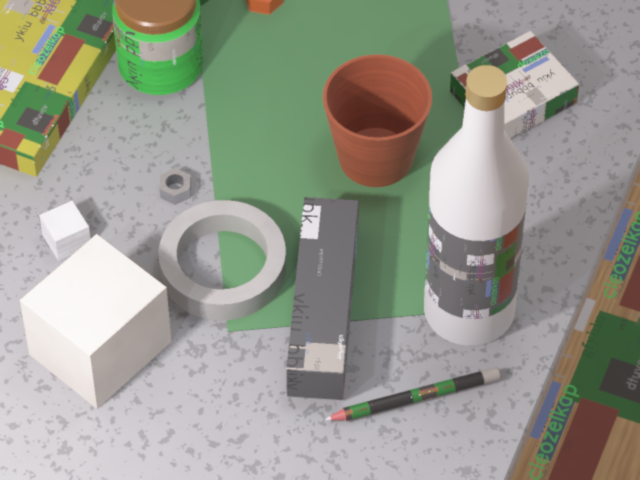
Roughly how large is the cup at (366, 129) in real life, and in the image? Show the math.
Physical size: about 11.1 cm
Edges: (351, 179), (390, 56)
Size in the image = sqrt((390 - 351)^2 + (179 - 56)^2) = 129 px
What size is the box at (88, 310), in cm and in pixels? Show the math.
Physical size: about 11.1 cm
Edges: (53, 271), (141, 368)
Size in the image = sqrt((141 - 53)^2 + (368 - 271)^2) = 131 px
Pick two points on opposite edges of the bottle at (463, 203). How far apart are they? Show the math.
Physical size: about 7.5 cm
Edges: (429, 200), (525, 210)
Size in the image = sqrt((525 - 429)^2 + (210 - 200)^2) = 97 px
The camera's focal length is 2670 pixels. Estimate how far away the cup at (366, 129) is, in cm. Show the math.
Distance = focal length * physical size / size in the image = 2670 * 11.1 / 129 = 229.7 cm
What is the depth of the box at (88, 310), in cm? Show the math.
Distance = focal length * physical size / size in the image = 2670 * 11.1 / 131 = 226.2 cm
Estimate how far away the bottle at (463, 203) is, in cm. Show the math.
Distance = focal length * physical size / size in the image = 2670 * 7.5 / 97 = 206.4 cm
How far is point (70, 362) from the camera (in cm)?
213.8
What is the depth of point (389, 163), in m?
2.253
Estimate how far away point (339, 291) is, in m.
2.178
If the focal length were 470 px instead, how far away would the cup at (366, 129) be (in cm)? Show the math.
Distance = focal length * physical size / size in the image = 470 * 11.1 / 129 = 40.4 cm
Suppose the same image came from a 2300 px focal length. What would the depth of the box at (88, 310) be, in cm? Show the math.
Distance = focal length * physical size / size in the image = 2300 * 11.1 / 131 = 194.9 cm
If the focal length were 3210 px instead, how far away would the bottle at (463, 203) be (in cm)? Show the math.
Distance = focal length * physical size / size in the image = 3210 * 7.5 / 97 = 248.2 cm
